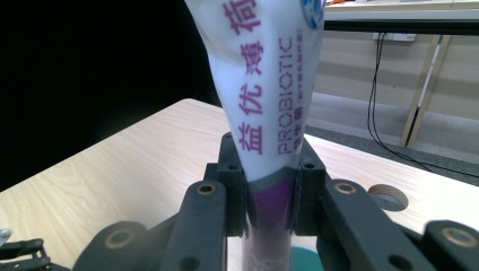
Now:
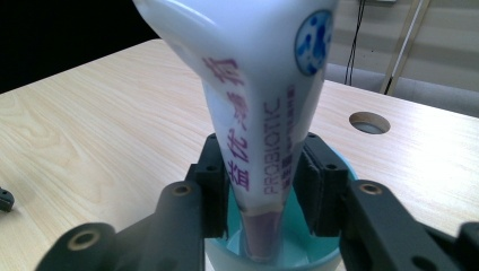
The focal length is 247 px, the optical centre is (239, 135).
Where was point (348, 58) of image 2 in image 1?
[369, 94]
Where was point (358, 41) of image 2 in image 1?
[378, 78]
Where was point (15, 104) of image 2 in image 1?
[72, 172]
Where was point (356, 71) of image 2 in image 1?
[379, 106]
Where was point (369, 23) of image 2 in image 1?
[389, 60]
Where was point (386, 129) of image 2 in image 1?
[405, 203]
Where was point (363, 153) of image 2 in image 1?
hidden
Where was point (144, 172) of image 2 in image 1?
hidden
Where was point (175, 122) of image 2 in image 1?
hidden
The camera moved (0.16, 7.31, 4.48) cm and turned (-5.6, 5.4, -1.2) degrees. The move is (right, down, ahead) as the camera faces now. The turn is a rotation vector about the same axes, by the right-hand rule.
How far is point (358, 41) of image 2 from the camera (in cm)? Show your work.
Same point in image 1: (378, 78)
Lens distortion: small
Corrected for the turn = (378, 78) rotated by (5.6, -5.4, 1.2) degrees = (353, 58)
Shift in y = 58 - 41 = 17 px
Pixels from centre = 58 - 135 = -77 px
Depth = (focal length * move down - pixels from centre * move ahead) / shift = (247 * 7.31 - (-77) * 4.48) / 17 = (1805.57 - (-344.96)) / 17 = 2150.53 / 17 = 126.5 cm
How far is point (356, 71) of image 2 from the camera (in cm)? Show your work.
Same point in image 1: (379, 106)
Lens distortion: small
Corrected for the turn = (379, 106) rotated by (5.6, -5.4, 1.2) degrees = (352, 86)
Shift in y = 86 - 71 = 15 px
Pixels from centre = 86 - 135 = -49 px
Depth = (focal length * move down - pixels from centre * move ahead) / shift = (247 * 7.31 - (-49) * 4.48) / 15 = (1805.57 - (-219.52)) / 15 = 2025.09 / 15 = 135.0 cm
